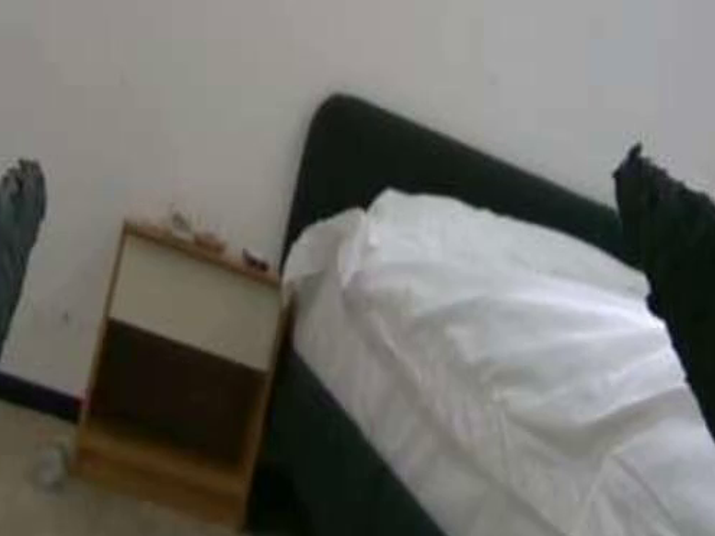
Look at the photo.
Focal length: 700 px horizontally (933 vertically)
Q1. Edge to edge, how wide is the wooden nightstand? I need it in m. Leave out the unit.
A1. 0.39

